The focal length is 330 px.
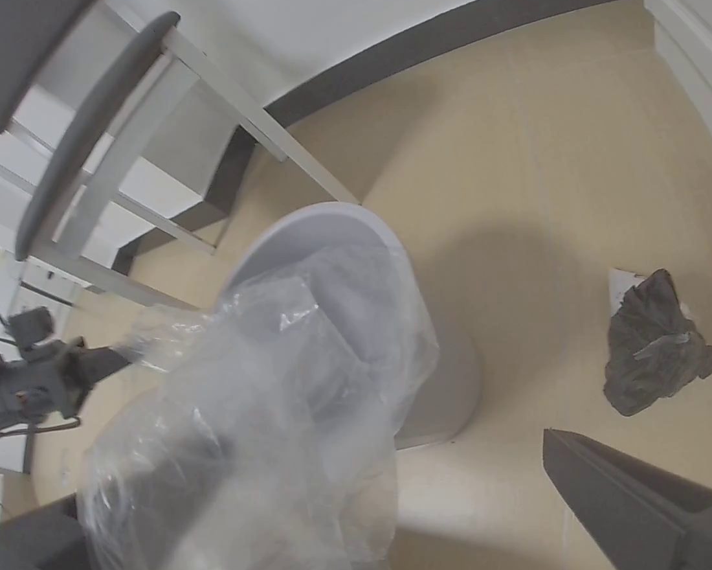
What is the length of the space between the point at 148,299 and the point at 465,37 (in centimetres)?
82.9

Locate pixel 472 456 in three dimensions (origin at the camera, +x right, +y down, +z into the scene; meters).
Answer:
(0.132, 0.200, 0.351)

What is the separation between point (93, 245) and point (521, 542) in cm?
165.0

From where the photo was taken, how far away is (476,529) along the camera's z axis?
314mm

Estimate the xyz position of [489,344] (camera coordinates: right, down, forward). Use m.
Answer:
(0.162, 0.074, 0.389)

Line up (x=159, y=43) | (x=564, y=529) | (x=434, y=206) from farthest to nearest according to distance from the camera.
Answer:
(x=434, y=206) → (x=159, y=43) → (x=564, y=529)

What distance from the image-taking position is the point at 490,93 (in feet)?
1.766

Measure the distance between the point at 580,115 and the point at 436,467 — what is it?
54.5 cm

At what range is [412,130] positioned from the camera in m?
0.618

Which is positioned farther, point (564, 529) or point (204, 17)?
point (204, 17)

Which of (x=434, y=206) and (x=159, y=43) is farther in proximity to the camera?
(x=434, y=206)

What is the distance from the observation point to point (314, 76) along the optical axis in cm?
78.1

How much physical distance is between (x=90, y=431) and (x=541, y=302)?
1622 mm

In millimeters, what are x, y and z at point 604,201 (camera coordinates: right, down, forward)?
(320, -107, 356)

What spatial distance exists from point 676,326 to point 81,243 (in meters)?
0.646

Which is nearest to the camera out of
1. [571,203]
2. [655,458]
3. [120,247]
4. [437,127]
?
[655,458]

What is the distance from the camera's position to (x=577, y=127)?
1.350 ft

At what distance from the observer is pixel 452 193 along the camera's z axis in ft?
1.657

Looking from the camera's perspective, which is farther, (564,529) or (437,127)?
(437,127)

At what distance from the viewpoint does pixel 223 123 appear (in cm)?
93.7

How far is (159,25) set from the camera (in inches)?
11.81

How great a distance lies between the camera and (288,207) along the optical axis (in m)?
0.768

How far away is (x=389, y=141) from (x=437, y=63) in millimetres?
244
